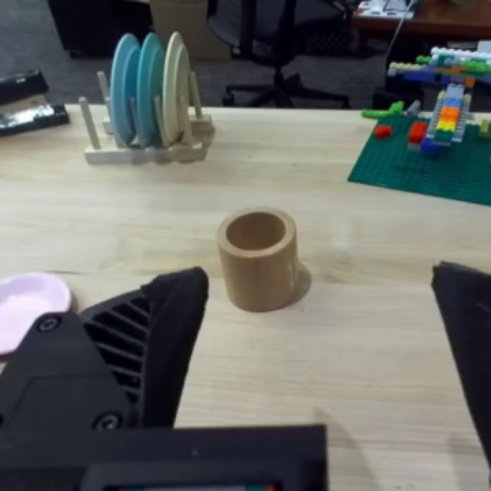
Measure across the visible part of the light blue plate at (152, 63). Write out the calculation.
True size ≈ 11.2 cm
Edges: (145, 145), (153, 33)
Apparent size = √((153 − 145)² + (145 − 33)²) = 112 px
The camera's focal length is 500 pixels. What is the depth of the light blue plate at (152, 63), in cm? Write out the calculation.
Depth = focal length × true size / apparent size = 500 × 11.2 / 112 = 50.0 cm
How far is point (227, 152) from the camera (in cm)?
56.1
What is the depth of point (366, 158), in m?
0.544
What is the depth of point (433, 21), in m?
1.251
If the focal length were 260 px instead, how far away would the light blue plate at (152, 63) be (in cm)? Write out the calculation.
Depth = focal length × true size / apparent size = 260 × 11.2 / 112 = 26.0 cm
